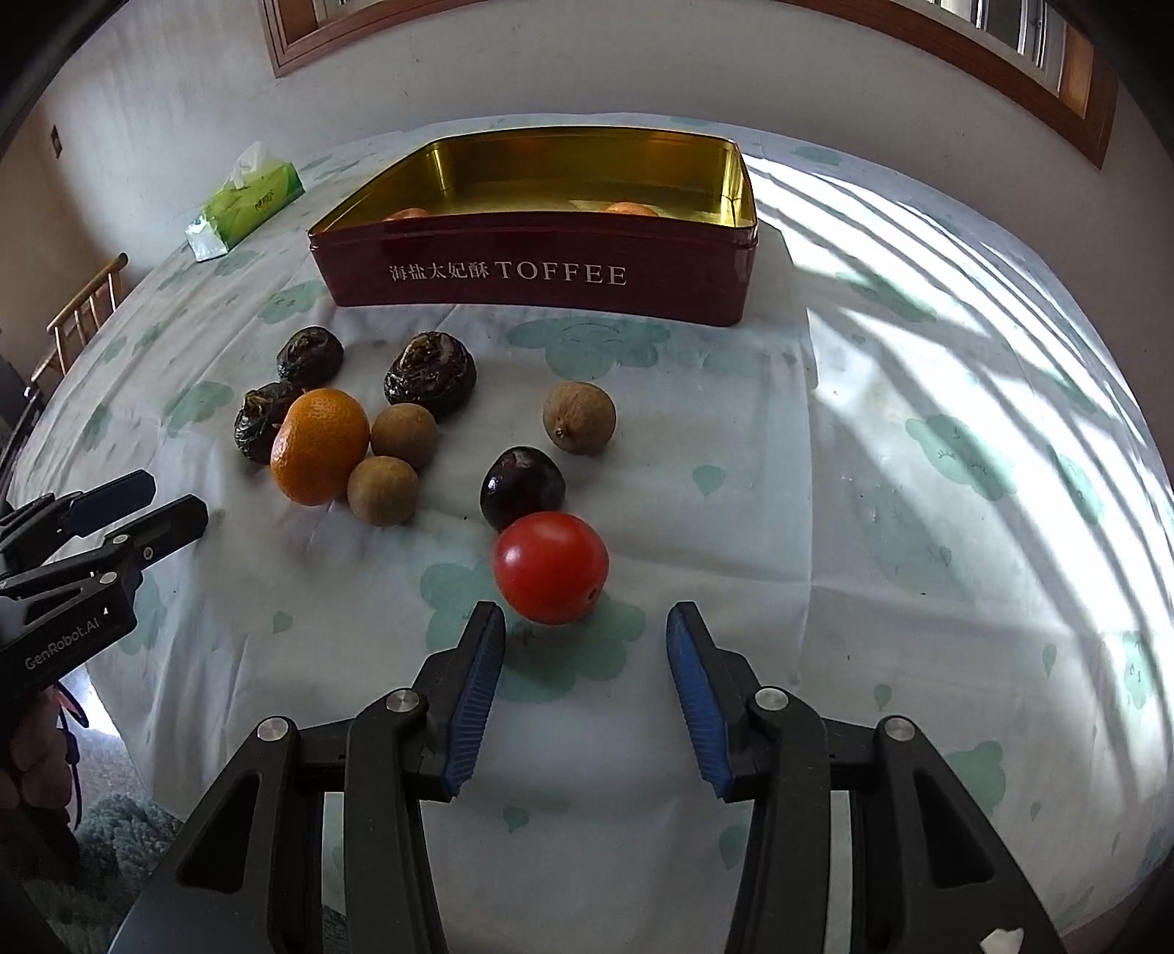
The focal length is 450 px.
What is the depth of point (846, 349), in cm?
18.3
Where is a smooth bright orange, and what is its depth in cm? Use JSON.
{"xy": [323, 435], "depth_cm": 13.0}
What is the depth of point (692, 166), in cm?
25.9
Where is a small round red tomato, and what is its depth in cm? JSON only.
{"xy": [548, 558], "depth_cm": 11.2}
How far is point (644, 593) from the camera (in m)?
0.131
